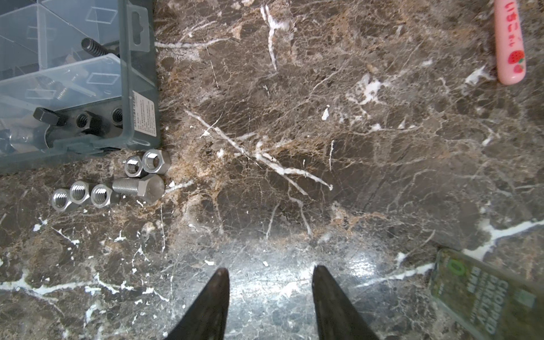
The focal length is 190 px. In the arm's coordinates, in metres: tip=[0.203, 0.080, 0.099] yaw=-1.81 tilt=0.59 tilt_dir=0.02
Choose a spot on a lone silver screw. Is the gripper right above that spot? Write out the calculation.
Lone silver screw: pixel (138, 187)
Spot straight below the gripper: (286, 233)
Offset right in the picture ≈ -0.141 m
Offset up in the picture ≈ 0.043 m
Picture right, in the arm's axes = (cos(yaw), sin(yaw)) = (cos(-1.81), sin(-1.81)) = (-0.237, -0.972)
Picture up, in the arm's axes = (-sin(yaw), cos(yaw)) = (0.972, -0.237)
Move = offset right × picture right + offset up × picture up = -0.141 × (-0.237, -0.972) + 0.043 × (0.972, -0.237) = (0.075, 0.127) m
Target = tip + move = (0.203, 0.080) + (0.075, 0.127) = (0.278, 0.207) m
Length of the move = √(0.075² + 0.127²) = 0.147 m
Lined up (within 0.02 m)? 0.147 ≥ 0.02, so no
